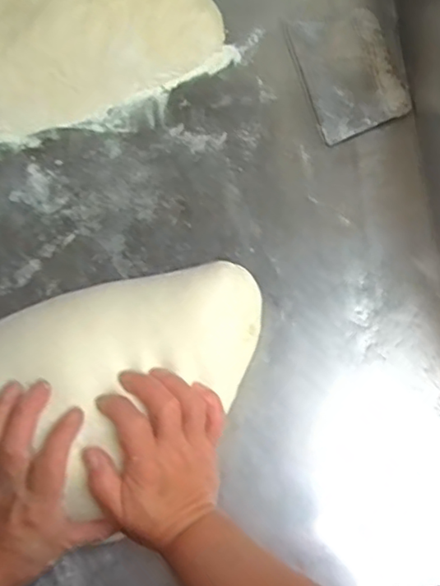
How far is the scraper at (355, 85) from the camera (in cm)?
70.1
